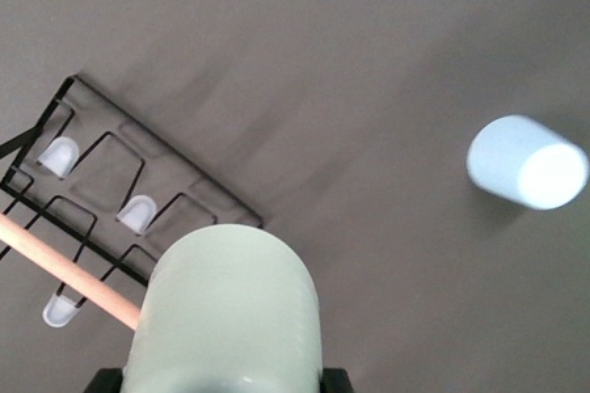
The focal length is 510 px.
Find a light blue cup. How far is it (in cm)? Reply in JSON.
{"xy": [526, 163], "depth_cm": 41.1}
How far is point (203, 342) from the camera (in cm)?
12.5
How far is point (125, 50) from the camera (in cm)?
44.6
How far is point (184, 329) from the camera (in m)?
0.13
